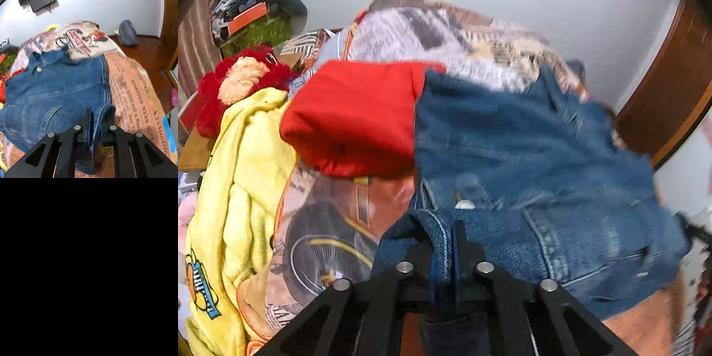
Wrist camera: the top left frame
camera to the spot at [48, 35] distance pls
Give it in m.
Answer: 0.552 meters
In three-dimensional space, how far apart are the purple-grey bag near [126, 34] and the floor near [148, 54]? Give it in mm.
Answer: 470 millimeters
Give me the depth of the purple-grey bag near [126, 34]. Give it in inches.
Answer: 40.2 inches
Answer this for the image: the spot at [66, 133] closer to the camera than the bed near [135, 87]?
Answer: Yes
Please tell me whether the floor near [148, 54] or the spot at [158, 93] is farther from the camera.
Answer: The floor near [148, 54]
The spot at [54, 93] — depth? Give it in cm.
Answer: 20.6 centimeters
